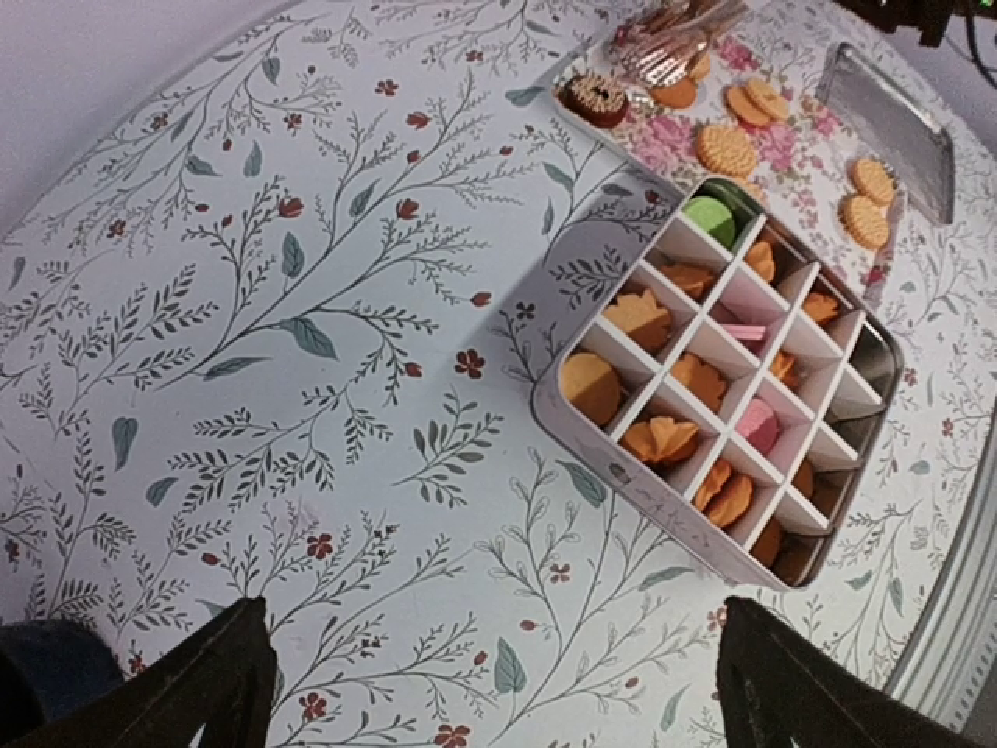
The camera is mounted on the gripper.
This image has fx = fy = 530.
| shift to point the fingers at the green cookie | 12.9 cm right and 4.4 cm up |
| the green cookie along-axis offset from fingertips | 25.2 cm |
